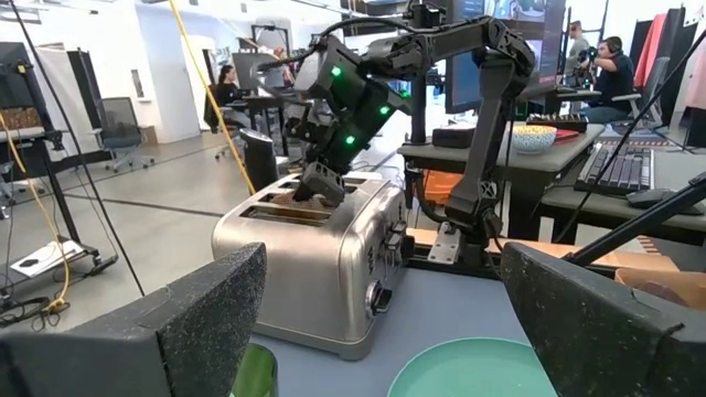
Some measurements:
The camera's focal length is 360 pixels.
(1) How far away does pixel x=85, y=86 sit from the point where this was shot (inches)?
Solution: About 196.4 inches
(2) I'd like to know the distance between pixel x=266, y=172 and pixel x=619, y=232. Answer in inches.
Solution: About 51.4 inches
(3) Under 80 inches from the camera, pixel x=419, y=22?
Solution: Yes
